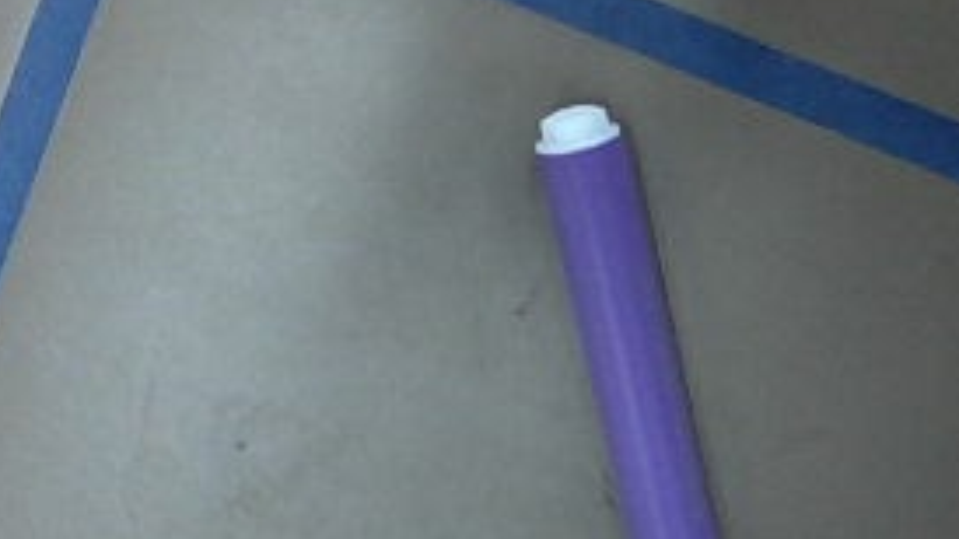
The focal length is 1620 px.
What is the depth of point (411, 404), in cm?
28.6
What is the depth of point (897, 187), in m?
0.278
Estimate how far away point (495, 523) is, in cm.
28.8
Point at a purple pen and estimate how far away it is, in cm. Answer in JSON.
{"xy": [649, 460], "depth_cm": 27.6}
